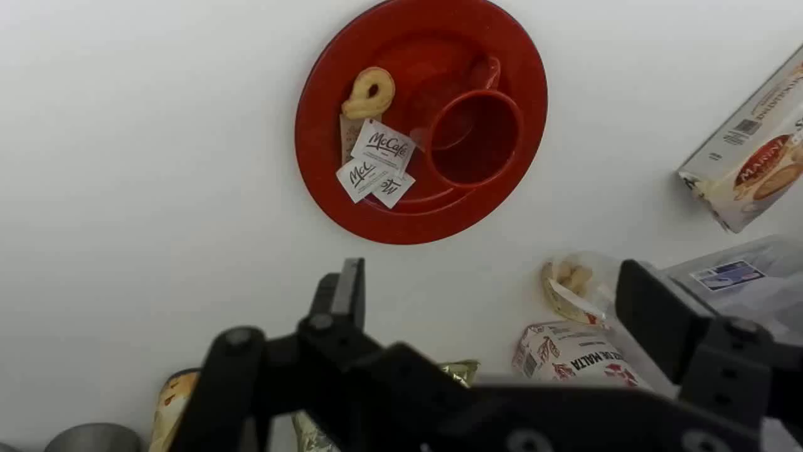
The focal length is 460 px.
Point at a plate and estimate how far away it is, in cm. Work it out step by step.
Pixel: (414, 230)
Edge pixels: (295, 122), (544, 122)
Size in pixels = 544 - 295 = 249 px
Real size: about 26.3 cm
Distance from the camera = focal length * real size / size in pixels = 460 * 26.3 / 249 = 48.6 cm
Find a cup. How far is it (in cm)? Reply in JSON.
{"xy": [474, 137], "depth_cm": 47.4}
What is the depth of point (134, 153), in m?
0.414
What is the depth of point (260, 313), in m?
0.543
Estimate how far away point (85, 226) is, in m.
0.436
